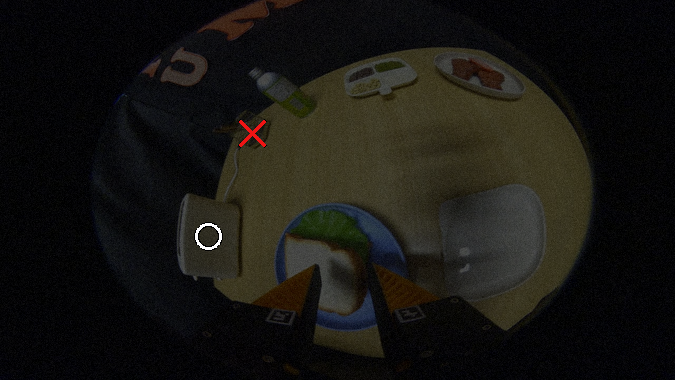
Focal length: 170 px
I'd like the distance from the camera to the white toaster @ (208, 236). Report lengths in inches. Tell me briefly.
11.7 inches or so.

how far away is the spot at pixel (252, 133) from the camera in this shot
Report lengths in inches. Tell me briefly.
Somewhere near 16.6 inches.

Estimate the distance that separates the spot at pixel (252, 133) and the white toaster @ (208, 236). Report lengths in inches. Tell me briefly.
They're about 13.3 inches apart.

